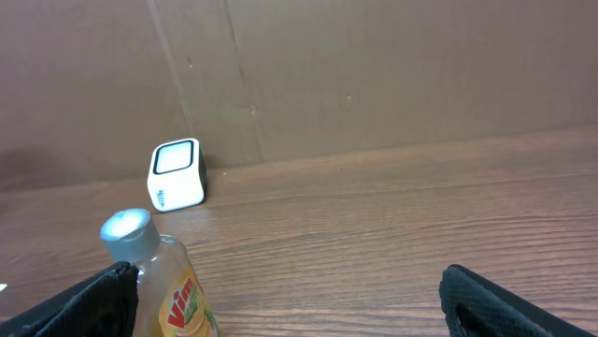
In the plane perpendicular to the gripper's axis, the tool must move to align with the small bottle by 8.5 centimetres to the left and 11.0 centimetres down.
